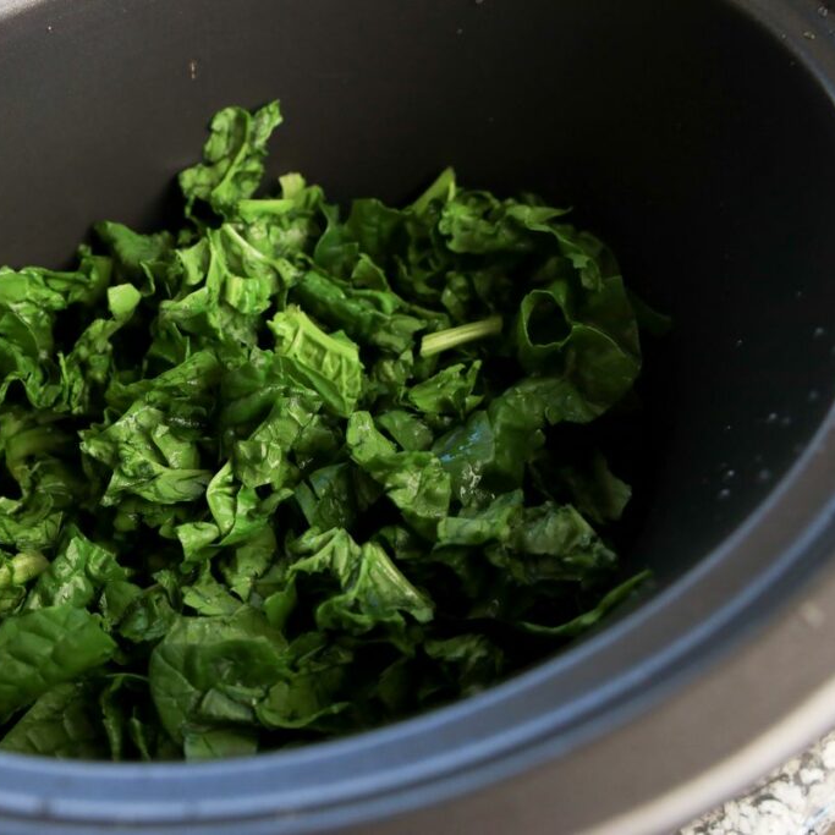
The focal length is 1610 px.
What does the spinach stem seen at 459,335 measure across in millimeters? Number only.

5

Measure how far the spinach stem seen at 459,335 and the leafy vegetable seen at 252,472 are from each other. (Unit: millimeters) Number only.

75

